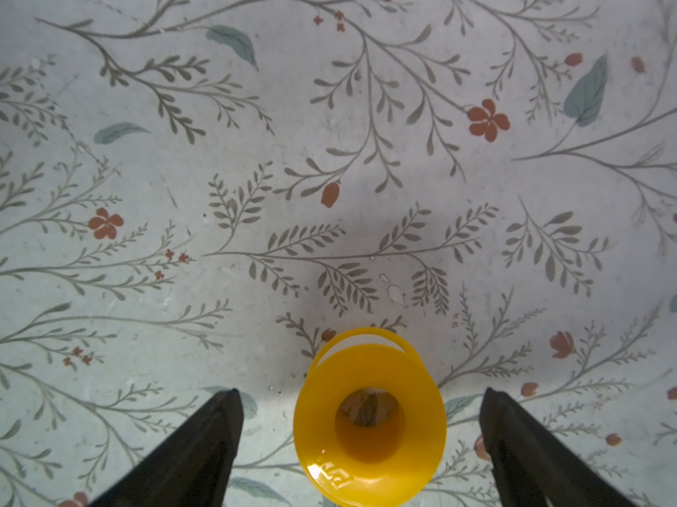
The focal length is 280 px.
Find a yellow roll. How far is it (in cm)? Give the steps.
Pixel: (373, 465)
Edges: (294, 417), (445, 417)
Apparent span = 445 - 294 = 151 px
Actual span ≈ 5.5 cm
Distance = focal length × actual span / apparent span = 280 × 5.5 / 151 = 10.2 cm
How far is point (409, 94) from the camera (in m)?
0.132
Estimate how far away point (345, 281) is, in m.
0.132
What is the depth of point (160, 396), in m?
0.130
